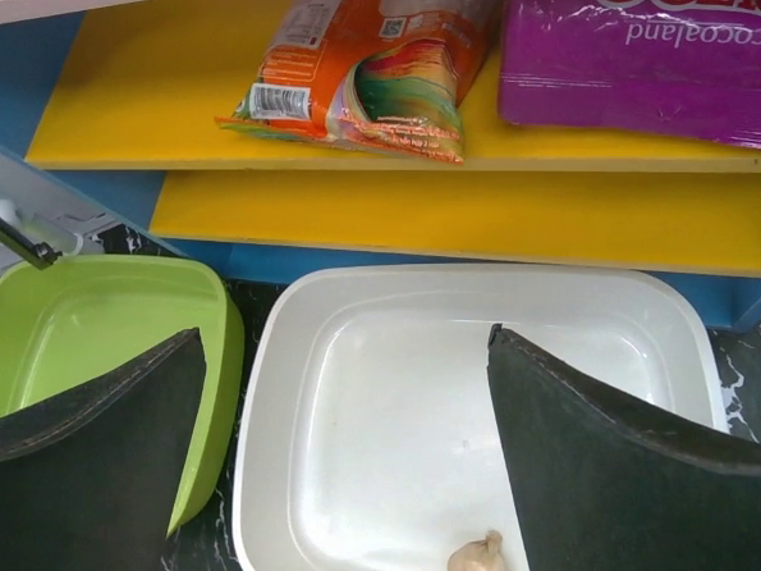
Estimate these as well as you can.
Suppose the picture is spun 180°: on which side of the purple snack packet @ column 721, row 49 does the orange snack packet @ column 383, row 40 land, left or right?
right
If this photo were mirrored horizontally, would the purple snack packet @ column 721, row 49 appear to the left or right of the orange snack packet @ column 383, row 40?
left
